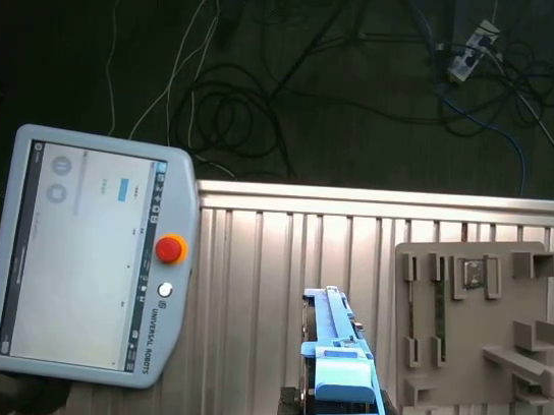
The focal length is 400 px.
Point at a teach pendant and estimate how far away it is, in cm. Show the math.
Pixel: (87, 270)
Edge pixels: (73, 379), (113, 139)
Span in the image = sqrt((113 - 73)**2 + (379 - 139)**2) = 243 px
Physical span ~ 29.5 cm
Distance = focal length * physical span / span in the image = 400 * 29.5 / 243 = 48.6 cm
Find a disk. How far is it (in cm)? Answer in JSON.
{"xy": [336, 335], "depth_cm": 14.3}
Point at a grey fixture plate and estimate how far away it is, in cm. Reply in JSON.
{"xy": [480, 315], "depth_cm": 53.7}
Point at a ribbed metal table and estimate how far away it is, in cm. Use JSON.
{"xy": [260, 254], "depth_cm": 52.7}
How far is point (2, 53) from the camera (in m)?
1.319
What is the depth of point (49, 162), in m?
0.482
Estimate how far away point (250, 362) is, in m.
0.525
